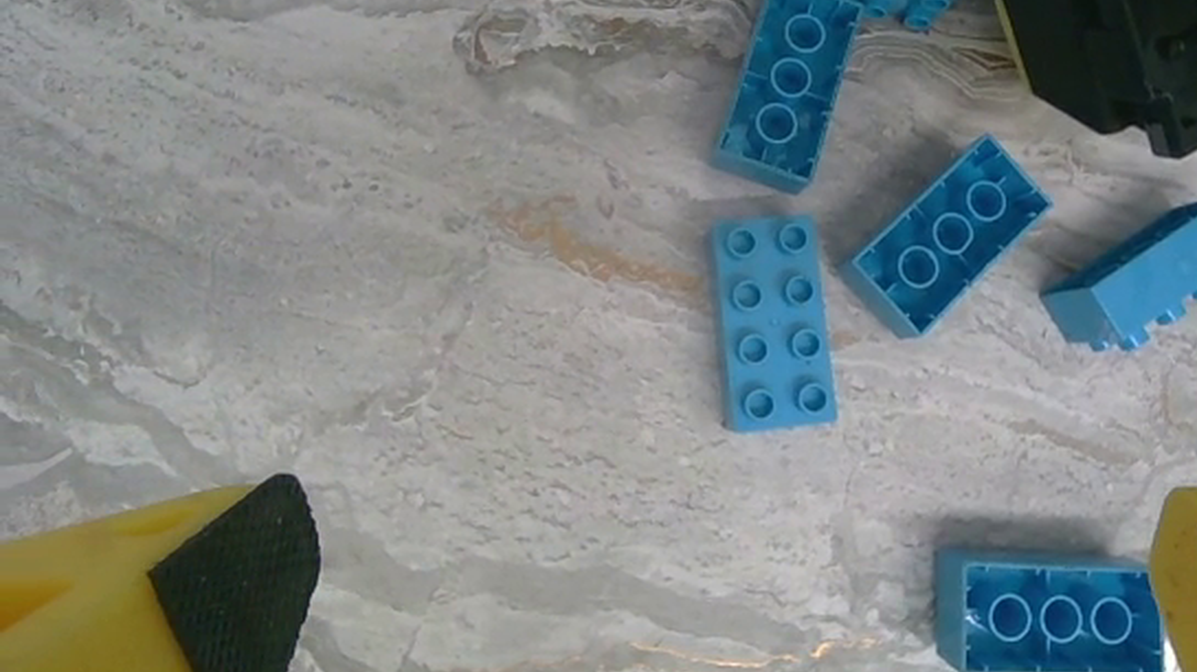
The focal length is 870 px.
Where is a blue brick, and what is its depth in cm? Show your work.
Position in the image: (978, 209)
Opposite edges: (872, 310), (1019, 172)
Size in the image = √((1019 − 872)² + (310 − 172)²) = 202 px
True size ≈ 6.7 cm
Distance from the camera = focal length × true size / size in the image = 870 × 6.7 / 202 = 28.9 cm
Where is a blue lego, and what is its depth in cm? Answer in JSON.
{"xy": [1138, 286], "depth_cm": 26.6}
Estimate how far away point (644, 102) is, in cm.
28.8
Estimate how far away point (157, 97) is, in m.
0.267
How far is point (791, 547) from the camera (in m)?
0.267
